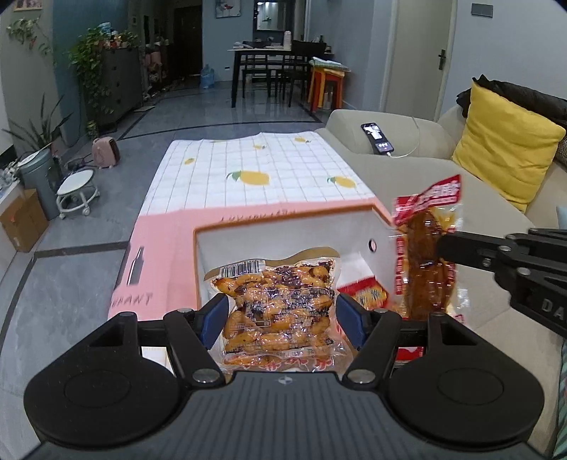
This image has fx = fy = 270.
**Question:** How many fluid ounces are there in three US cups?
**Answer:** There are 24 US fluid ounces in three US cups.

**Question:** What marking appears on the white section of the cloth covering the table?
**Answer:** The white section bears a grid of thin lines, along with yellow fruit-like motifs.

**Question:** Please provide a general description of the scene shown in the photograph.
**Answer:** The photograph shows an indoor living area with a light-coloured sofa, a cloth-covered low table and grey floor tiles. A white open box and packaged snacks are near the black gripper in the foreground. A dark dining table with chairs, several plants and doorways are visible in the background.

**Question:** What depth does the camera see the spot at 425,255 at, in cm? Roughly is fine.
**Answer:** 17 cm

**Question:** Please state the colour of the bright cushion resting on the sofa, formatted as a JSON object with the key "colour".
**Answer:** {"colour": "yellow"}

